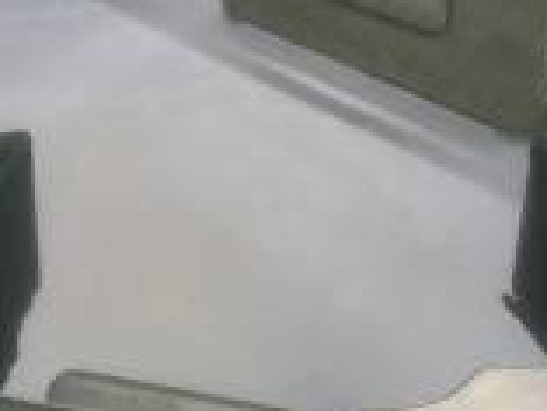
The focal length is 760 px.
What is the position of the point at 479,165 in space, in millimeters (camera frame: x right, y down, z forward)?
(68, -14, 259)

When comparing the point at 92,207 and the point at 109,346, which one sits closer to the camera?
the point at 109,346

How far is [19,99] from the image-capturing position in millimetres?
310

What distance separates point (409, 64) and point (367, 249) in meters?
0.07

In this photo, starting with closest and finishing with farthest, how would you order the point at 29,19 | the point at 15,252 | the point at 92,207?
1. the point at 15,252
2. the point at 92,207
3. the point at 29,19

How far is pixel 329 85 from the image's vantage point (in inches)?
11.61

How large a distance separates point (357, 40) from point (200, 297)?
117 mm

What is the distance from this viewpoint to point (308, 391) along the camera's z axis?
0.21 meters

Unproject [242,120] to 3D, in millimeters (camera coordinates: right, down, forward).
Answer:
(-12, -33, 287)

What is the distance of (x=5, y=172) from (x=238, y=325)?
0.489 feet

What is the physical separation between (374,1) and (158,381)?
0.16 metres

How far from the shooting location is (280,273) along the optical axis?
0.24 metres

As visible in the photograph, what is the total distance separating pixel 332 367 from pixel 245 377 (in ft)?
0.08

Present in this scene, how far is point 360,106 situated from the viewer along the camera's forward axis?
285mm

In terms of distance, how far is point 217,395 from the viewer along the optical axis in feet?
0.70

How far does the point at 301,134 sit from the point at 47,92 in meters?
0.11

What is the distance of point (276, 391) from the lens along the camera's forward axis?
0.21m

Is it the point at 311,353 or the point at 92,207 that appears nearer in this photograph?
the point at 311,353

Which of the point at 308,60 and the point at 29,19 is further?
the point at 29,19

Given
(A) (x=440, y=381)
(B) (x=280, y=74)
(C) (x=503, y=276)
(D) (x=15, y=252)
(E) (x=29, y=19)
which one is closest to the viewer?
(D) (x=15, y=252)

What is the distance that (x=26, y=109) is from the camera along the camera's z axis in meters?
0.30

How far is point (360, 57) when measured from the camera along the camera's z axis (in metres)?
0.29

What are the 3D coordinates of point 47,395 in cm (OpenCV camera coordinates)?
(-6.4, 5.3, 21.4)
